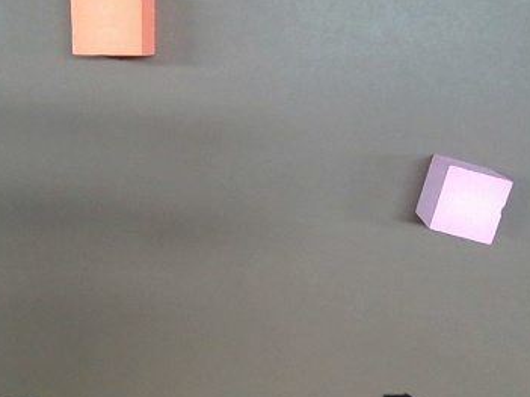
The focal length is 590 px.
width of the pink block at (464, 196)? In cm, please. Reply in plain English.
Somewhere near 7.3 cm.
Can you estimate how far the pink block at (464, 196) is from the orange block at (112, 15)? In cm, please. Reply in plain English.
Around 34.8 cm.
